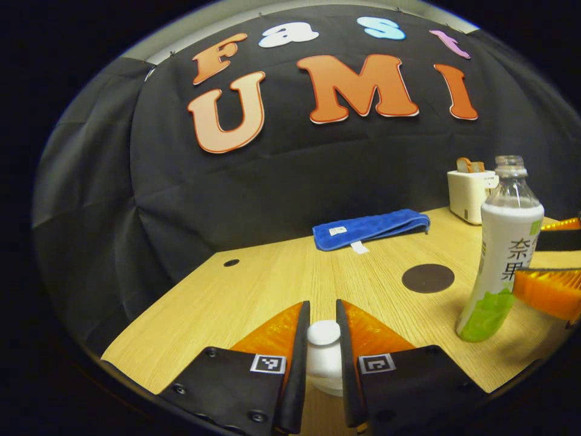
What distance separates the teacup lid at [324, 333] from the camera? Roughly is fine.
~4 inches
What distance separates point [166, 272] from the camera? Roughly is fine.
~27 inches
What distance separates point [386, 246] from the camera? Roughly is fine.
~18 inches
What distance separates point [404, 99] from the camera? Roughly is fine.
~17 inches
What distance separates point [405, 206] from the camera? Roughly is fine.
~23 inches
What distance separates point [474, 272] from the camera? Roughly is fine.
~8 inches
